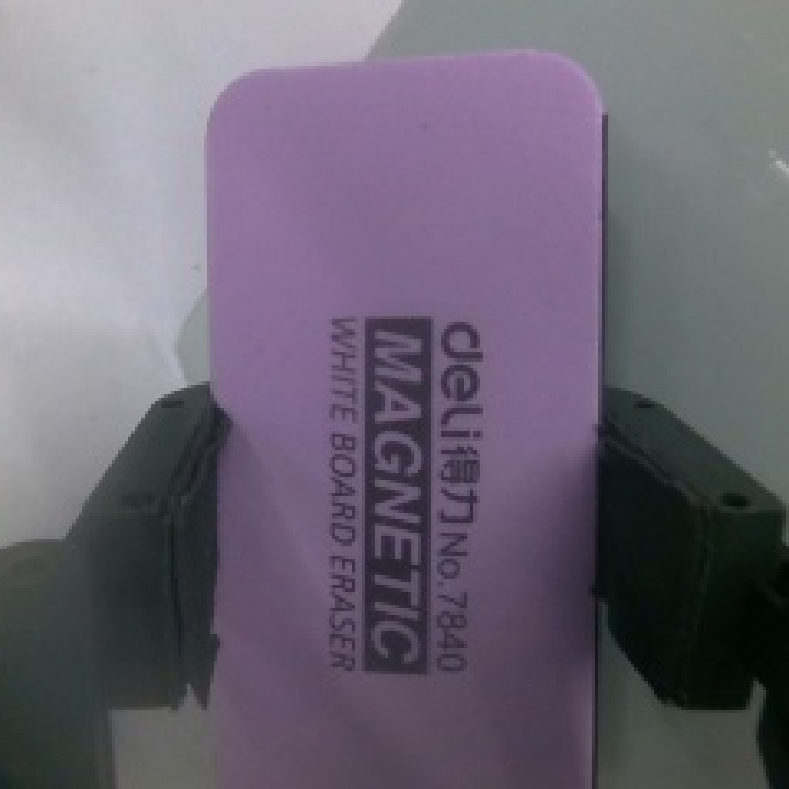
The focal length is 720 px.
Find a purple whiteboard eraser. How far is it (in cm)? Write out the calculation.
Pixel: (406, 172)
Opposite edges: (235, 420), (596, 420)
Size in pixels = 596 - 235 = 361 px
Real size ~ 4.5 cm
Distance = focal length * real size / size in pixels = 720 * 4.5 / 361 = 9.0 cm
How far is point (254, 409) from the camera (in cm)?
9.2
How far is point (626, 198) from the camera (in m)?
0.12
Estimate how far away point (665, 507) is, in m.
0.07
